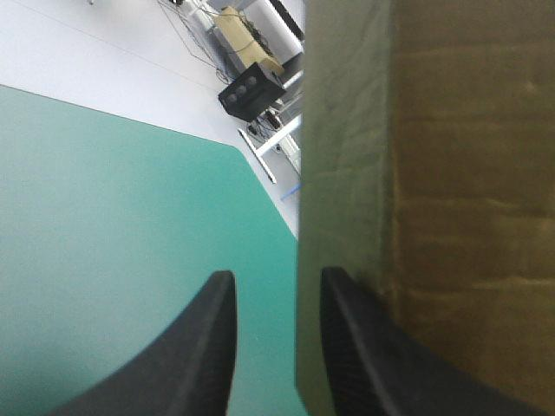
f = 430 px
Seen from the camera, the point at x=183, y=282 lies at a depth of 525 mm.
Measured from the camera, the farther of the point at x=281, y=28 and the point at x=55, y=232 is the point at x=281, y=28.
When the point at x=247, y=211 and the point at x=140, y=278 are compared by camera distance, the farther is the point at x=247, y=211.
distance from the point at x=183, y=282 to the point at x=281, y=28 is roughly 4553 mm
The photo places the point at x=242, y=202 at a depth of 808 mm.
